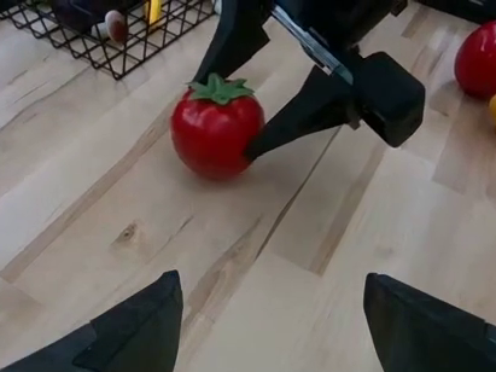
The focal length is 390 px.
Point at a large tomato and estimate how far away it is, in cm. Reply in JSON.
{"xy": [216, 122], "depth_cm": 25.6}
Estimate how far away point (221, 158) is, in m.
0.264
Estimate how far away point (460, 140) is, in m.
0.356
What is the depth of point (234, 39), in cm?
27.3
